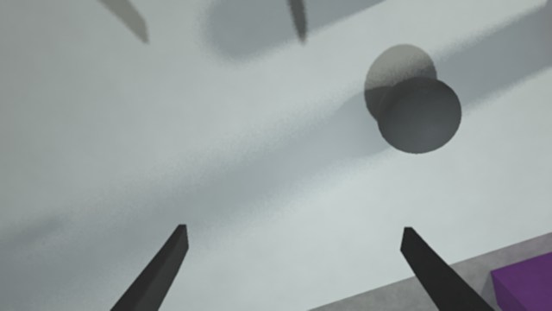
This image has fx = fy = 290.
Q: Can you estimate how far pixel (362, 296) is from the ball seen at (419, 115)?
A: 1267 millimetres.
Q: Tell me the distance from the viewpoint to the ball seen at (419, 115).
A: 227 millimetres.
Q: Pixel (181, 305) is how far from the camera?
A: 378 millimetres.
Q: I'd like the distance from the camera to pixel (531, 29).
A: 264 millimetres.
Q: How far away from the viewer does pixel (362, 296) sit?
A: 1283 millimetres.
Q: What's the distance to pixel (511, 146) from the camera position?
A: 304 millimetres.
